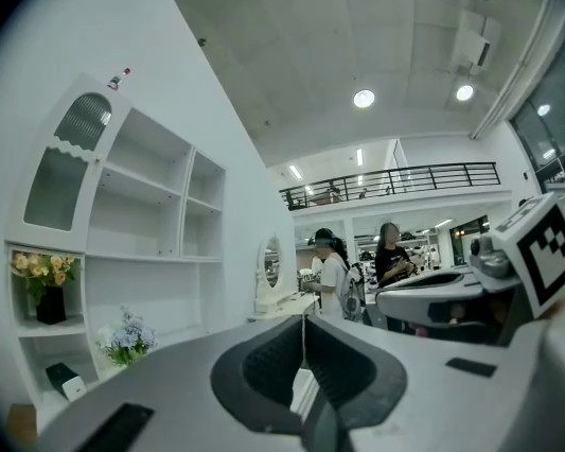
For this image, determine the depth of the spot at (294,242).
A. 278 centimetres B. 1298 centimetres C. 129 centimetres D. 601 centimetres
A
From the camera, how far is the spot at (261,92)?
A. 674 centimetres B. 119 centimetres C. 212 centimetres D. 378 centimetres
D
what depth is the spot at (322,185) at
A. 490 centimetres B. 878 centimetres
A
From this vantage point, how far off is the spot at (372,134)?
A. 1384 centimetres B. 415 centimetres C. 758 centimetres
B
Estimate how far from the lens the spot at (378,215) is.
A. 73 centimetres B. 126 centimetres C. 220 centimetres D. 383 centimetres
D
